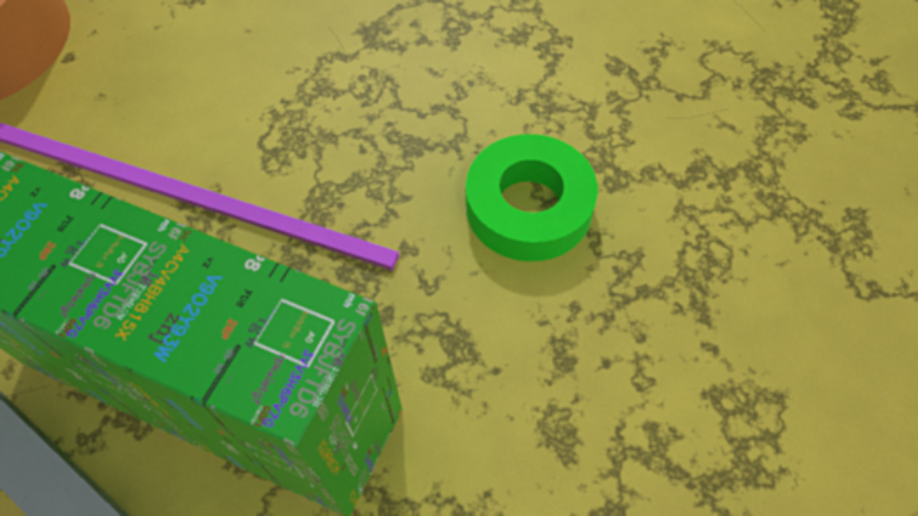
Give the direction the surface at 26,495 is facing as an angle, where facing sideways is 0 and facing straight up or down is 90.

Approximately 90°.

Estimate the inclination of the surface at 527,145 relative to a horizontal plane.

Approximately 0°.

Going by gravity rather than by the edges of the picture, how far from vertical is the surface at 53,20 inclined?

Approximately 0°.

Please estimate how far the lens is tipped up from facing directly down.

Approximately 30°.

